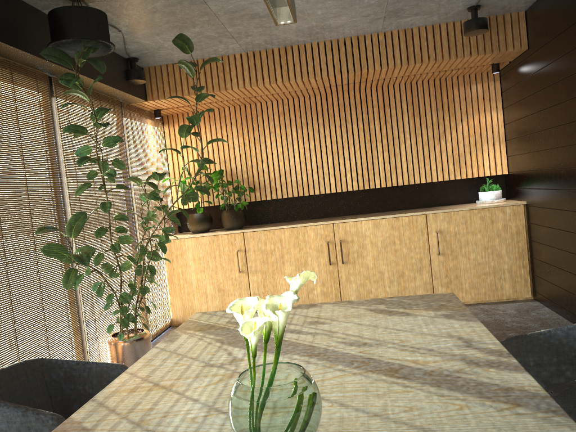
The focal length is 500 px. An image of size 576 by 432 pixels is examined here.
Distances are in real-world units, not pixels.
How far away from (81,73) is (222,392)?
3.87 m

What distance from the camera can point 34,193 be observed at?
4306mm

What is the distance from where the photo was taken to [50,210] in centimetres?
475

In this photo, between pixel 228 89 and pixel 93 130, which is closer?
pixel 93 130

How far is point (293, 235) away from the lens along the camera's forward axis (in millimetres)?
6767

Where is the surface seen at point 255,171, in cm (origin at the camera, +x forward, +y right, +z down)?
(739, -48, -65)

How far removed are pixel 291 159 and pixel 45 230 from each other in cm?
395

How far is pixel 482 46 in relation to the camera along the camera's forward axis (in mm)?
5814

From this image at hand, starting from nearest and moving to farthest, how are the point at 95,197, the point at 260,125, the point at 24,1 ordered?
the point at 24,1 → the point at 95,197 → the point at 260,125

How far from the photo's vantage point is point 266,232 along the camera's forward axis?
22.4ft

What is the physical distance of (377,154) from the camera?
7351 millimetres

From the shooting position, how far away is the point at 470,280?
21.4ft

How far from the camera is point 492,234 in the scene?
644 centimetres

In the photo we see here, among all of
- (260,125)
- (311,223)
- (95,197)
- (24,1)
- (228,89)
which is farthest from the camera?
(260,125)

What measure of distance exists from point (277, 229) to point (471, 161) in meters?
2.98

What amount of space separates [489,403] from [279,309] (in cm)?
83

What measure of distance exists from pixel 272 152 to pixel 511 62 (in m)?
3.45

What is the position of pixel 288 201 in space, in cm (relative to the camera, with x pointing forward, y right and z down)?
(756, 0, -23)

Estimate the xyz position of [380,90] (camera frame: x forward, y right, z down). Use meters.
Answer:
(7.09, 1.32, -1.78)

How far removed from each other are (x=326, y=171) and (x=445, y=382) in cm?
548

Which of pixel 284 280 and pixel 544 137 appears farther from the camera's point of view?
pixel 284 280

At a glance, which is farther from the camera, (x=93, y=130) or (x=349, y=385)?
(x=93, y=130)

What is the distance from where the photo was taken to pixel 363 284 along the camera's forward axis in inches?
263
